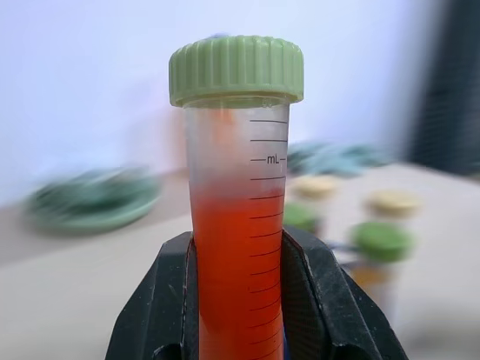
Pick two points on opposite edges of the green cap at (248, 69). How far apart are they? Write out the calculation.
Real size: about 3.1 cm
Edge pixels: (170, 72), (303, 67)
Apparent size = sqrt((303 - 170)^2 + (72 - 67)^2) = 133 px
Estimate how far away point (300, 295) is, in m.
0.072
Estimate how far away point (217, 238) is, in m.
0.084
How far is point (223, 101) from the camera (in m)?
0.077
